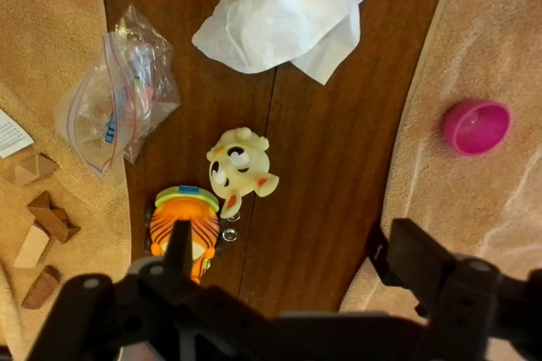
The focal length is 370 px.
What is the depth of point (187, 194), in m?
0.42
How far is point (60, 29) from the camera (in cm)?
33.7
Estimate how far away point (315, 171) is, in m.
0.43
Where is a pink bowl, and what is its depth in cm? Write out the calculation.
Position in the image: (478, 118)
Endpoints: (477, 100), (477, 155)
Apparent span = 155 - 100 = 55 px
True span: about 5.9 cm
Depth = focal length * true span / apparent span = 370 * 5.9 / 55 = 39.7 cm
